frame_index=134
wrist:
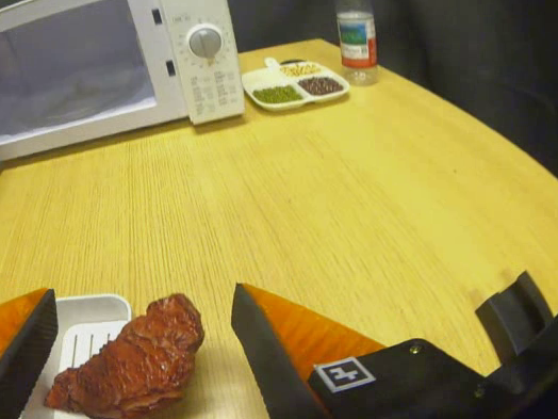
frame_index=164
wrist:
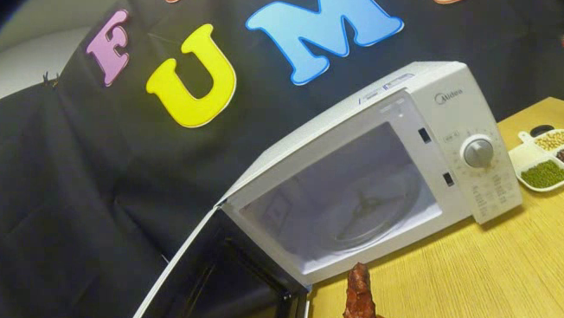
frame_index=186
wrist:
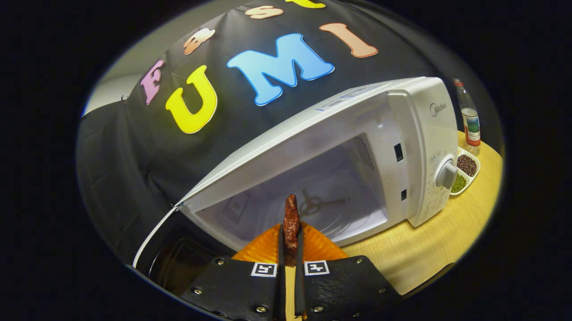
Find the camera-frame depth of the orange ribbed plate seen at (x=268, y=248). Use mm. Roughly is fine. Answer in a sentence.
It's roughly 94 millimetres from the lens.
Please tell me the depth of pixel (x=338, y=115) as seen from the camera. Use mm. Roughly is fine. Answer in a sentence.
It's roughly 95 millimetres from the lens.
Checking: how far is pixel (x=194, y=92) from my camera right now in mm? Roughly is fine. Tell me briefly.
About 459 millimetres from the camera.
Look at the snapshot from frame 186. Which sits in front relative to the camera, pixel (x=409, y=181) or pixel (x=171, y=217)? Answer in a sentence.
It looks like pixel (x=409, y=181) is nearer.
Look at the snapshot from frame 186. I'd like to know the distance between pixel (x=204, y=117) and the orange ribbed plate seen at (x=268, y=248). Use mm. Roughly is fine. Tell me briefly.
Roughly 621 millimetres.
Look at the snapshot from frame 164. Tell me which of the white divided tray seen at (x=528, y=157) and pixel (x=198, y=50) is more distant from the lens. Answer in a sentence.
It's pixel (x=198, y=50).
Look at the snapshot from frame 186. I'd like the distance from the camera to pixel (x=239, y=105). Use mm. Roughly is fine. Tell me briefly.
Maybe 495 millimetres.
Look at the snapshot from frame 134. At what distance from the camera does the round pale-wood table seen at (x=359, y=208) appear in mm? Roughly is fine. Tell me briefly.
Roughly 322 millimetres.
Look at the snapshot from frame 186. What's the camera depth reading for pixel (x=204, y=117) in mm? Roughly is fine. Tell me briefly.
Around 509 millimetres.
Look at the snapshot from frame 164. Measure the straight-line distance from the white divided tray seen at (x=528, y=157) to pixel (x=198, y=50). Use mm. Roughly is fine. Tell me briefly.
Best guess: 883 millimetres.
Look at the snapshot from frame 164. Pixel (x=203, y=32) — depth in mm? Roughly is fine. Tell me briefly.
770 millimetres, roughly.
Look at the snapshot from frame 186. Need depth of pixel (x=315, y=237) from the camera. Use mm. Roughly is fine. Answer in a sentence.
It's 110 millimetres away.
